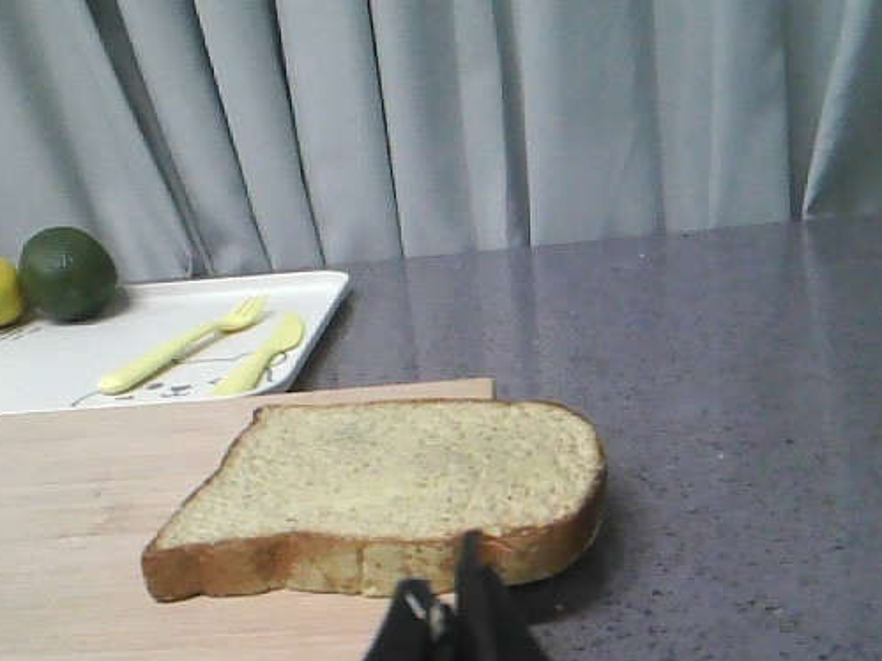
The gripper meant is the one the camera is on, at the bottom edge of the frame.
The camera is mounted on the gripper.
Q: Would moving the gripper 60 cm in its pointing direction leave it still before the small fork at (124, 379)? (Y/N)
A: N
Q: Robot, is the plain greenish-tan bread at (352, 499) under 12 cm from your finger tips? (Y/N)
A: N
Q: is the gripper right of the small fork at (124, 379)
(Y/N)
A: Y
